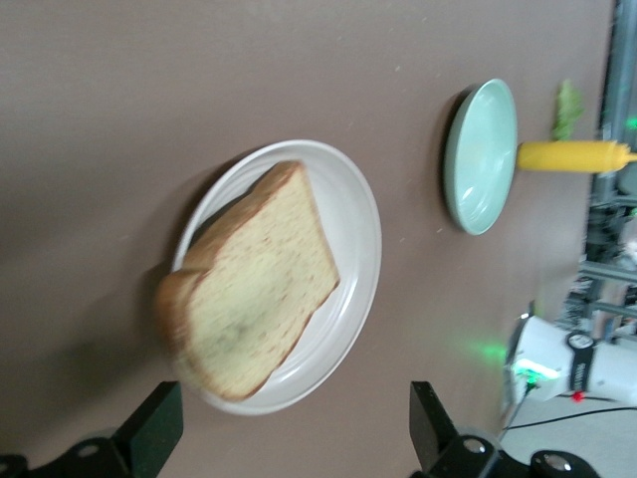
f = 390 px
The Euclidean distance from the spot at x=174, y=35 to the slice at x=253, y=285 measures 15.2 cm.
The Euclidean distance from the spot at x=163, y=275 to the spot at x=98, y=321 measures 4.4 cm.
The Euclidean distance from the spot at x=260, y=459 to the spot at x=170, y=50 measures 31.9 cm.
